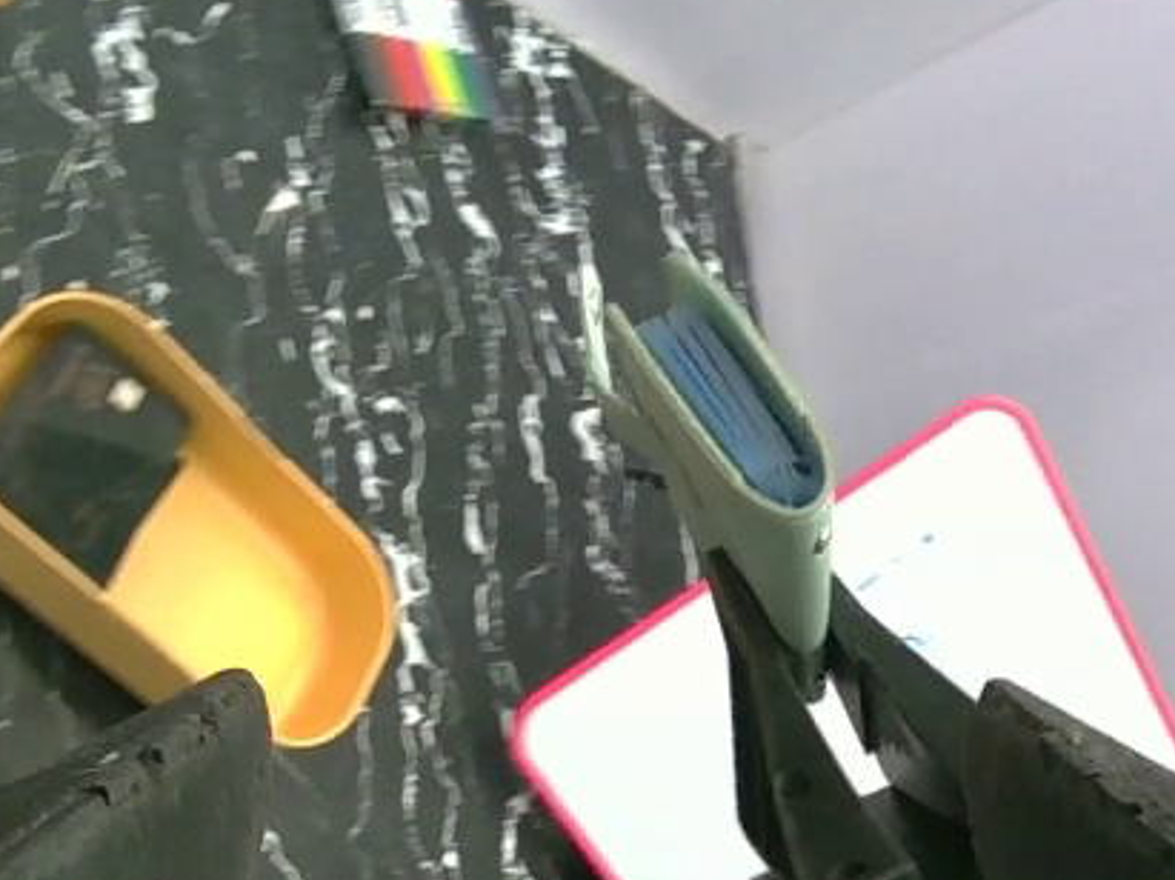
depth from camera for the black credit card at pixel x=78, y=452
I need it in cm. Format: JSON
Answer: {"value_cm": 43.7}
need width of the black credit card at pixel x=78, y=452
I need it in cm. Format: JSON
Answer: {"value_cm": 6.0}
